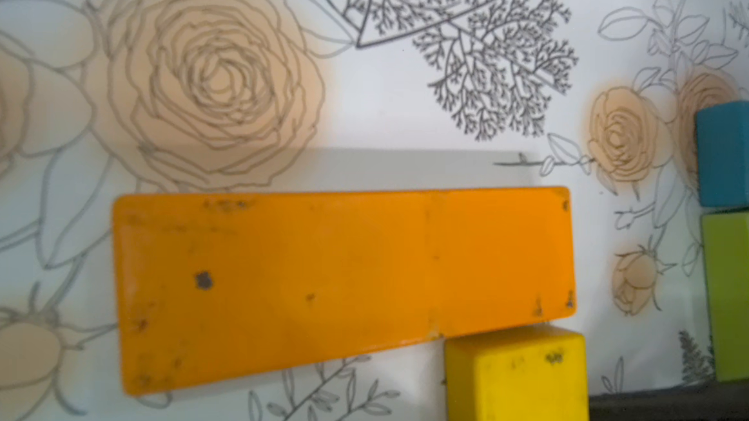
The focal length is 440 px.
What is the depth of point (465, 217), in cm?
8.9
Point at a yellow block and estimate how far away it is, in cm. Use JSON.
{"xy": [517, 376], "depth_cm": 9.3}
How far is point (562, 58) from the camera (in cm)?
11.7
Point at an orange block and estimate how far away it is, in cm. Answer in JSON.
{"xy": [259, 282], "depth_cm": 7.2}
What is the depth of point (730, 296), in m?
0.133
